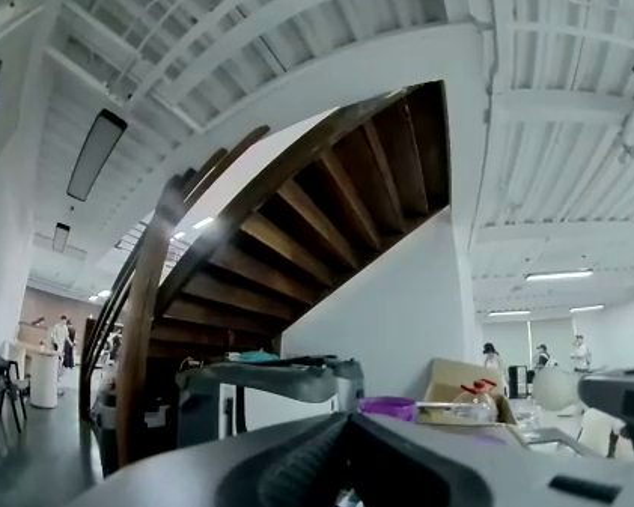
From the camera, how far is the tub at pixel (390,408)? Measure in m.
0.46
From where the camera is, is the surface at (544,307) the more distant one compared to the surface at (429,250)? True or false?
true
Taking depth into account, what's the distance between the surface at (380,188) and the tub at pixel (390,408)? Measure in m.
1.36
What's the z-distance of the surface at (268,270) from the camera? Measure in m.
1.66
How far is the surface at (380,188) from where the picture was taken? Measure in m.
1.51
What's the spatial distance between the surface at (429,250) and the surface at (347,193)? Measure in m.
1.01
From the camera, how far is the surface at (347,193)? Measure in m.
1.39
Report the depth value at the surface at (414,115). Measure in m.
1.25
